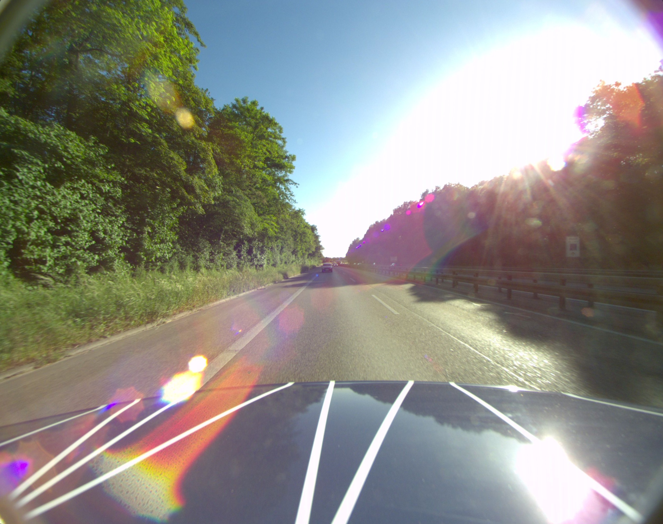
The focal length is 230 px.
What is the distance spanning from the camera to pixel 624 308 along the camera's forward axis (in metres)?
5.03

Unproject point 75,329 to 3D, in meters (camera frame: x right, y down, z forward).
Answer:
(-5.33, 1.35, 4.81)

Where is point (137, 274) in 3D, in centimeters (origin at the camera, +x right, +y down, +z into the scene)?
(-888, 45, 1057)

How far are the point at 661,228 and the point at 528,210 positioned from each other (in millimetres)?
9171

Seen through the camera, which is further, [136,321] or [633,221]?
[633,221]

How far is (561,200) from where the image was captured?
2343 cm

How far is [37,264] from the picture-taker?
8.17 meters

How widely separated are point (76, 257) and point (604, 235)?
36260 millimetres

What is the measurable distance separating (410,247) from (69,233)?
221 feet

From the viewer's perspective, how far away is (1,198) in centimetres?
605

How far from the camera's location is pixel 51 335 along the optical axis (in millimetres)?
4280

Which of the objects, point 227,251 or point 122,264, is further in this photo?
point 227,251

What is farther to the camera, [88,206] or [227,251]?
[227,251]

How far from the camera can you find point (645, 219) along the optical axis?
16.8 m

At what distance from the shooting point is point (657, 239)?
17044mm

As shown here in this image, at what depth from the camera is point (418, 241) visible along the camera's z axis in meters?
57.2

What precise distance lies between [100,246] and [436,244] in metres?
54.5

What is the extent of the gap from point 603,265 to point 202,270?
32.1 meters

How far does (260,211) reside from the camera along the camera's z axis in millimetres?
32121

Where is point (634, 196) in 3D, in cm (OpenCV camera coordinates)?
(2289, -518, 1767)

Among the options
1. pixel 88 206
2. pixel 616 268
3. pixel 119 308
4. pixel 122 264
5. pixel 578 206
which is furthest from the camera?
pixel 578 206

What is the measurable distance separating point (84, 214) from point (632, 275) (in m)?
29.9

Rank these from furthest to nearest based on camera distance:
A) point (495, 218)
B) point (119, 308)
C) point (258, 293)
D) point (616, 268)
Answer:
1. point (495, 218)
2. point (616, 268)
3. point (258, 293)
4. point (119, 308)
